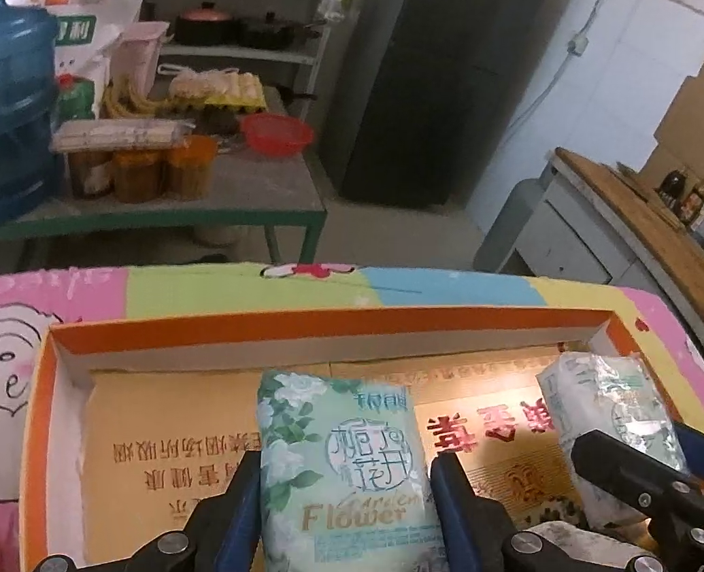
Estimate depth: the point at column 2, row 394.
A: 211 mm B: 124 mm
B

depth from camera for the point at column 379, row 289
A: 233 mm B: 459 mm
A

which is nearer, the point at column 373, row 156 or the point at column 336, row 5
A: the point at column 373, row 156 B: the point at column 336, row 5
B

How much deeper does the point at column 630, row 339 sit in the image than the point at column 50, row 347?
A: 60 mm B: 101 mm
B

From where this photo was taken, how far away is the point at column 560, row 198?
A: 1654 mm B: 975 mm
B

How far are the point at column 2, row 394 and the point at column 336, row 5 from each other?
A: 1677 mm B: 3342 mm
A

Next, the distance between the point at column 379, row 289 and the point at column 373, row 156.
A: 1656 mm B: 4607 mm C: 2762 mm D: 7682 mm
A

